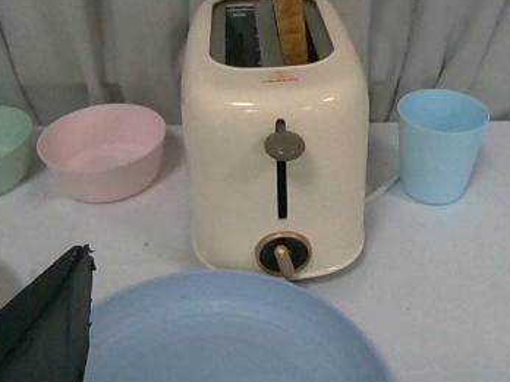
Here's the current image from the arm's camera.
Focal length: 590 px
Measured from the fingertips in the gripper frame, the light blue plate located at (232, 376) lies 3 cm to the left, 25 cm down and 16 cm forward.
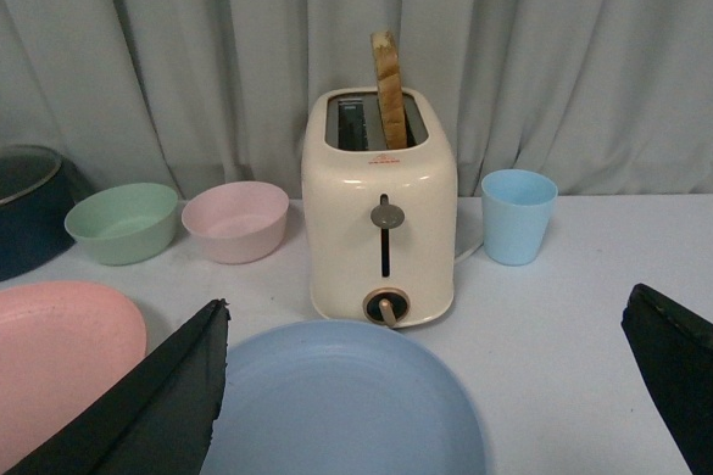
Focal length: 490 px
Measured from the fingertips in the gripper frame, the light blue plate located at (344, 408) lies 3 cm to the left, 25 cm down and 16 cm forward.
